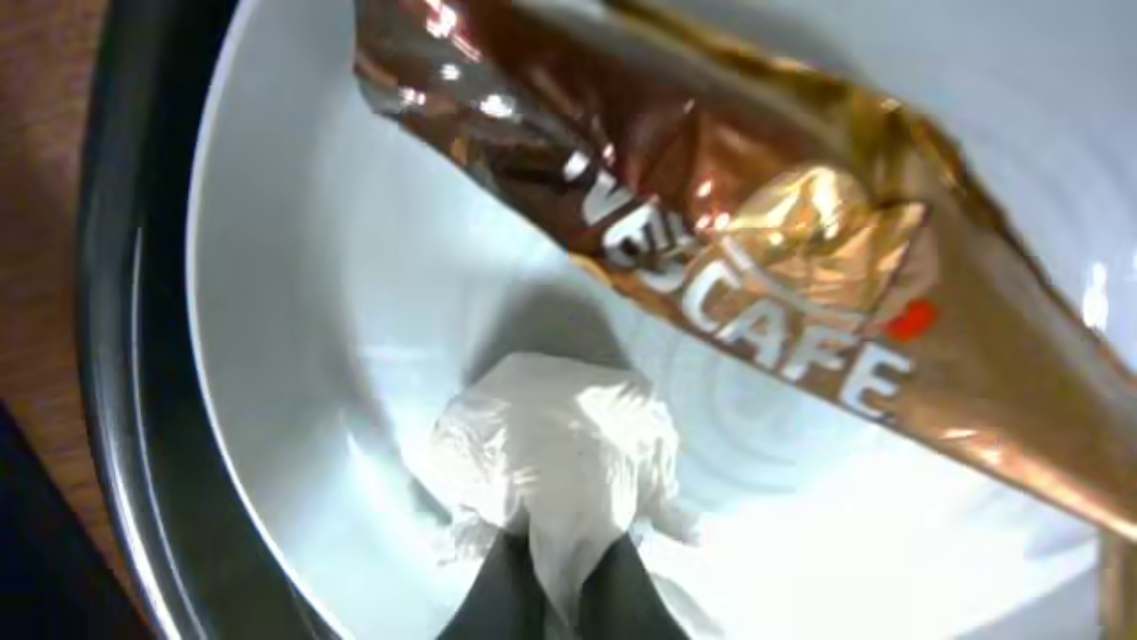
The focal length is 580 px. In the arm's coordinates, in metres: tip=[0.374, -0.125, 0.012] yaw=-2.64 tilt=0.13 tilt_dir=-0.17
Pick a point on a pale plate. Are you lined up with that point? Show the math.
Pale plate: pixel (304, 356)
Spot straight below the gripper: (577, 444)
Offset right in the picture: about -0.050 m
Offset up in the picture: about 0.021 m
Picture right, in the arm's axes = (cos(yaw), sin(yaw)) = (cos(-2.64), sin(-2.64)) = (-0.877, -0.481)
Picture up, in the arm's axes = (-sin(yaw), cos(yaw)) = (0.481, -0.877)
Move = offset right * picture right + offset up * picture up = -0.050 * (-0.877, -0.481) + 0.021 * (0.481, -0.877) = (0.054, 0.006) m
Target = tip + move = (0.374, -0.125) + (0.054, 0.006) = (0.428, -0.119) m
Distance to move = sqrt(0.054^2 + 0.006^2) = 0.054 m
Lined up (within 0.02 m)? 0.054 >= 0.02, so no
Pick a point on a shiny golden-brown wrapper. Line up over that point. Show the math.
Shiny golden-brown wrapper: pixel (747, 304)
Spot straight below the gripper: (577, 444)
Offset right in the picture: about 0.029 m
Offset up in the picture: about 0.036 m
Picture right, in the arm's axes = (cos(yaw), sin(yaw)) = (cos(-2.64), sin(-2.64)) = (-0.877, -0.481)
Picture up, in the arm's axes = (-sin(yaw), cos(yaw)) = (0.481, -0.877)
Move = offset right * picture right + offset up * picture up = 0.029 * (-0.877, -0.481) + 0.036 * (0.481, -0.877) = (-0.008, -0.046) m
Target = tip + move = (0.374, -0.125) + (-0.008, -0.046) = (0.366, -0.171) m
Distance to move = sqrt((-0.008)^2 + (-0.046)^2) = 0.047 m
Lined up to begin with (within 0.02 m)? 0.047 >= 0.02, so no
